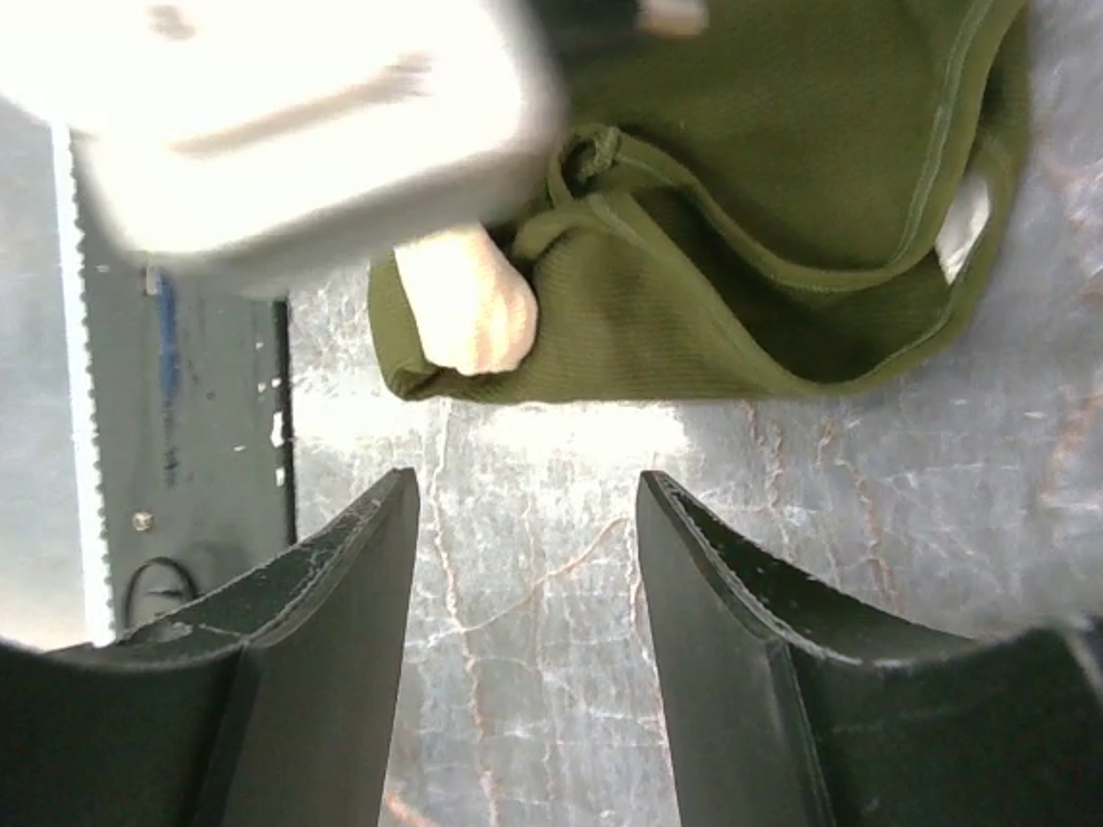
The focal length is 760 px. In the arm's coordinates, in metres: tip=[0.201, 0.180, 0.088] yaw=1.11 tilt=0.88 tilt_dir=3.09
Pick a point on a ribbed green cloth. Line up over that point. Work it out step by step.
Ribbed green cloth: pixel (726, 236)
Going straight down, the gripper lands at: (644, 443)
Error right in the image ≈ 0.026 m
Error up in the image ≈ 0.056 m
Image right, in the arm's axes = (cos(yaw), sin(yaw)) = (cos(1.11), sin(1.11)) = (0.445, 0.896)
Image up, in the arm's axes = (-sin(yaw), cos(yaw)) = (-0.896, 0.445)
Move = error right · image right + error up · image up = 0.026 · (0.445, 0.896) + 0.056 · (-0.896, 0.445) = (-0.039, 0.048) m
New position = tip + move = (0.201, 0.180) + (-0.039, 0.048) = (0.162, 0.228) m
Distance to move = √((-0.039)² + 0.048²) = 0.062 m
Already lined up (within 0.02 m)? 0.062 ≥ 0.02, so no
